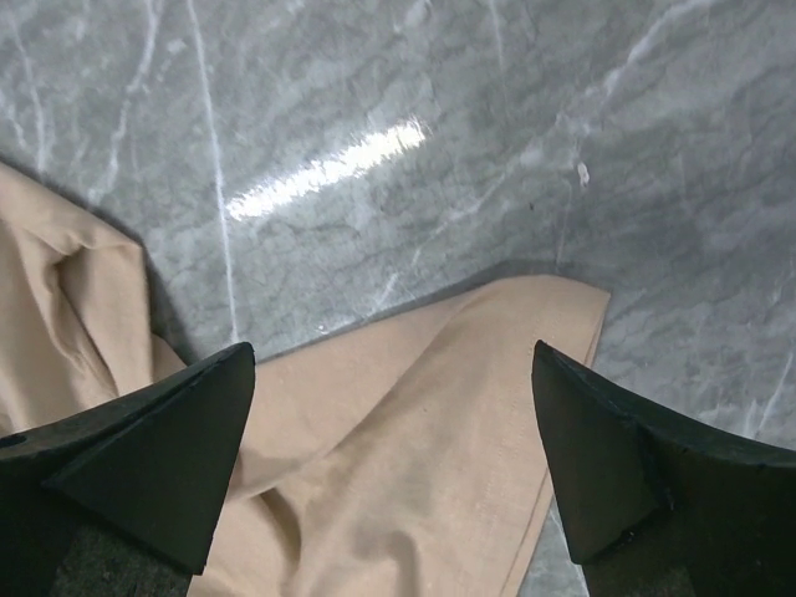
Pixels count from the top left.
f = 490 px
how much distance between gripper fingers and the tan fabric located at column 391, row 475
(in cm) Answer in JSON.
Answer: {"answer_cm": 11.9}
